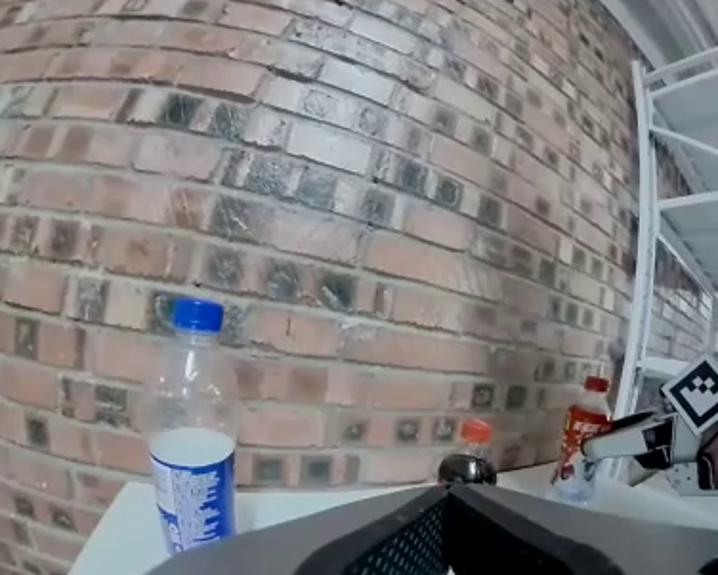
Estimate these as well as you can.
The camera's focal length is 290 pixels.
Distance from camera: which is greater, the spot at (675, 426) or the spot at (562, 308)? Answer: spot at (562, 308)
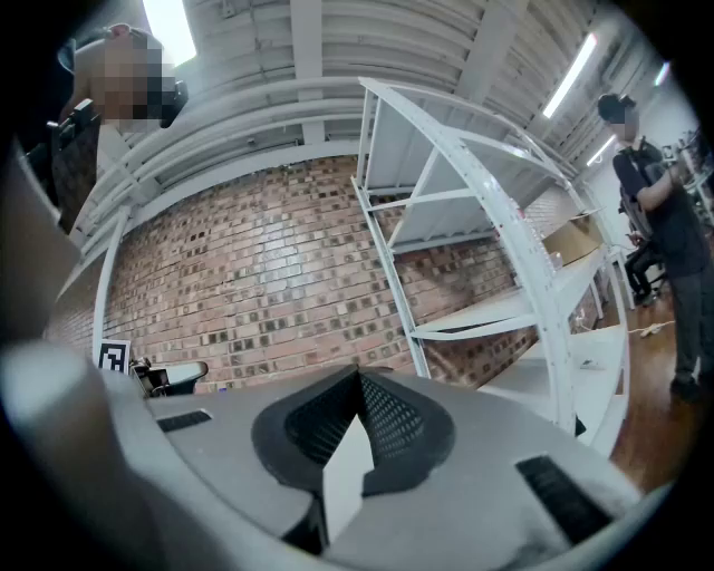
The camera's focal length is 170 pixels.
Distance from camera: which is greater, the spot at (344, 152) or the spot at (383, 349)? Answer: spot at (344, 152)
